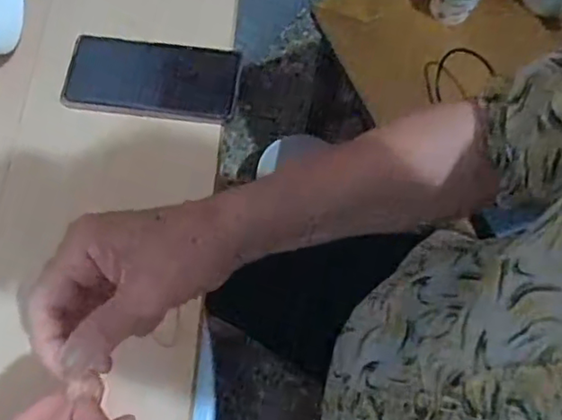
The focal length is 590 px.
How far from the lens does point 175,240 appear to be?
323 millimetres

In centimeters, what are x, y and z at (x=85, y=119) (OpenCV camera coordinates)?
(-18.6, -8.6, 54.6)

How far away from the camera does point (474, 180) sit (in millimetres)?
406

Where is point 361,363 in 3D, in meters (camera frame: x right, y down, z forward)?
(0.060, 0.118, 0.474)

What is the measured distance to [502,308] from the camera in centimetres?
32.2

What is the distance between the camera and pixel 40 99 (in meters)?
0.541

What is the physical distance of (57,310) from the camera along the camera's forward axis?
32.0cm

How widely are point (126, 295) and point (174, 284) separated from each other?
27 millimetres

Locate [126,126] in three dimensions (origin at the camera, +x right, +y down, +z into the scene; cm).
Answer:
(-14.6, -7.9, 54.5)

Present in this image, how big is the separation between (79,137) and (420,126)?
31.4cm

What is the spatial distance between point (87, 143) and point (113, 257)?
262 mm

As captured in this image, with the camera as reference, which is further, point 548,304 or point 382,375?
point 382,375

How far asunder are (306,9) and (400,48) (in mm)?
555

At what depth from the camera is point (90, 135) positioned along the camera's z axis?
54.3 centimetres

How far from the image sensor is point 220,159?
0.558 metres

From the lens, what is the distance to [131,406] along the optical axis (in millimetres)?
535

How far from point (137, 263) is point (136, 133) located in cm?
25.8

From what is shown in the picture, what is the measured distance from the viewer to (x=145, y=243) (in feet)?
1.045

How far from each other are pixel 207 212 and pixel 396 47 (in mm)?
616
